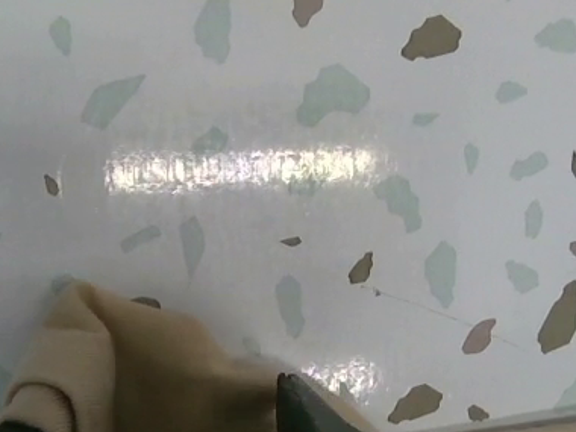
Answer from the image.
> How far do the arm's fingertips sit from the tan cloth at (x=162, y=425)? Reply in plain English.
The gap between the jaw tips and the tan cloth at (x=162, y=425) is about 1.2cm.
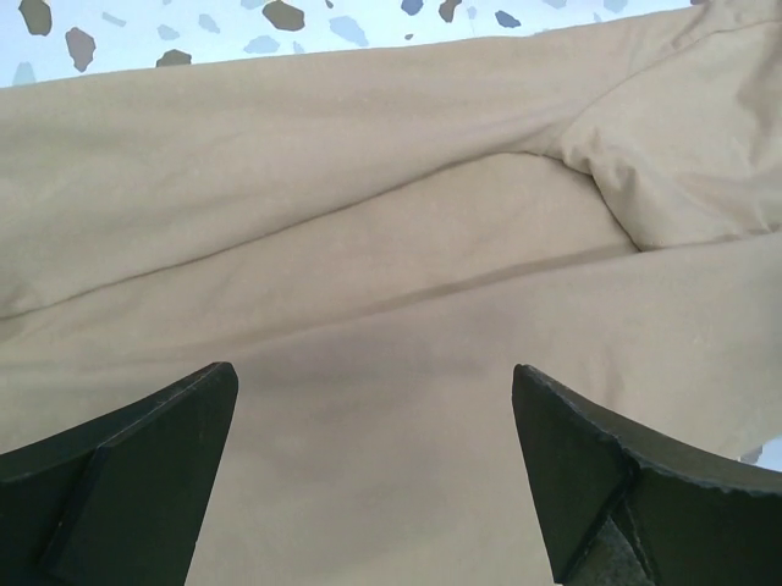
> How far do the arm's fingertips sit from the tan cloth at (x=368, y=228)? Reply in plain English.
The gap between the jaw tips and the tan cloth at (x=368, y=228) is about 11.5cm.
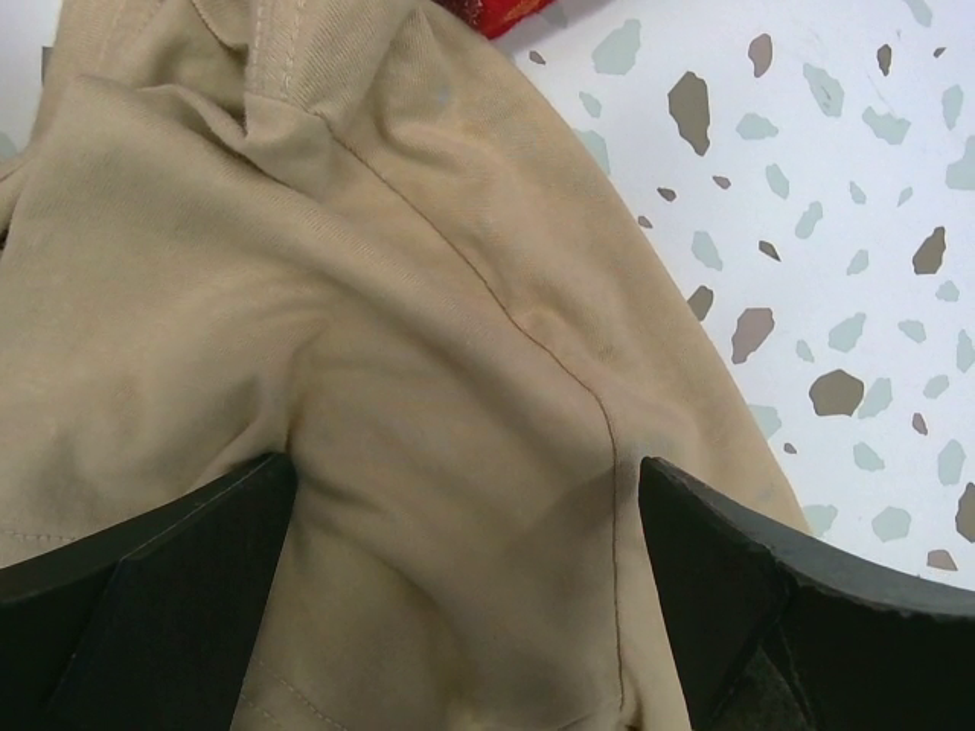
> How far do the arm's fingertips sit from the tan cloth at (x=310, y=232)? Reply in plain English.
The gap between the jaw tips and the tan cloth at (x=310, y=232) is about 7.0cm.
